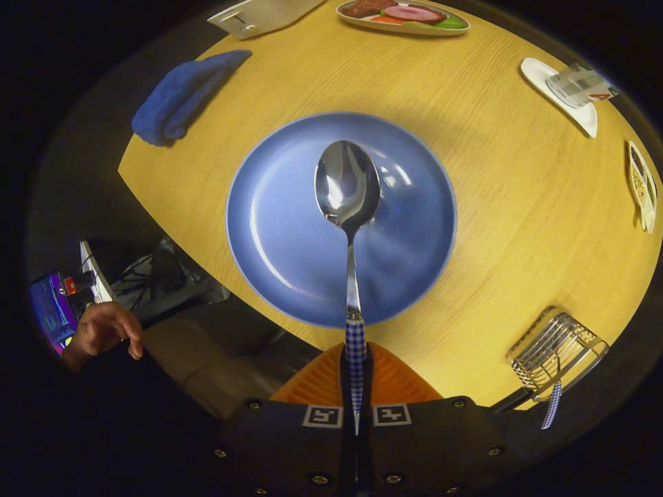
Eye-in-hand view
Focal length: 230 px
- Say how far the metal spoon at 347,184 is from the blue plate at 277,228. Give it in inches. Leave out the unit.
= 3.8
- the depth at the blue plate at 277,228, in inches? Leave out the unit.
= 8.5
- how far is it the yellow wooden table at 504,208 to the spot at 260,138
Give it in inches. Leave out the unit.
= 10.3
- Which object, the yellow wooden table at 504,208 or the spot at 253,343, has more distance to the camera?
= spot at 253,343
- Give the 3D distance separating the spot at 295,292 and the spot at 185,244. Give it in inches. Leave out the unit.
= 7.3
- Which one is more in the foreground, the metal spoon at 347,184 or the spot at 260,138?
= metal spoon at 347,184
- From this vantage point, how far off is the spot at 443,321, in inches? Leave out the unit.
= 8.0
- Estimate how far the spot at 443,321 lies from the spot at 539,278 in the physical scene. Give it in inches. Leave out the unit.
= 4.8
